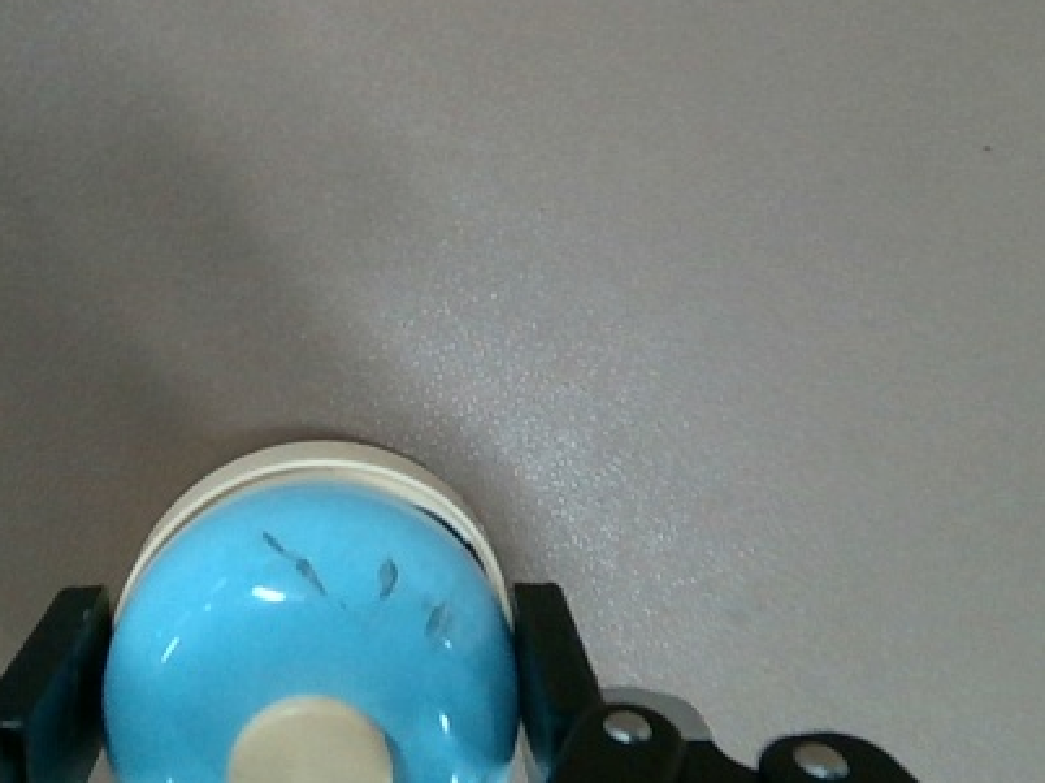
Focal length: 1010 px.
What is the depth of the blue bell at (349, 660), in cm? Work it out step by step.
Real size ≈ 5.3 cm
Endpoints: (107, 660), (513, 660)
Size in the image = 513 − 107 = 406 px
Distance from the camera = focal length × real size ÷ size in the image = 1010 × 5.3 ÷ 406 = 13.2 cm
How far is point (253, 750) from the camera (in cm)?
11.6
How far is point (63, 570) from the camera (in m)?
0.155
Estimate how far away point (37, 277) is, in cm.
15.5
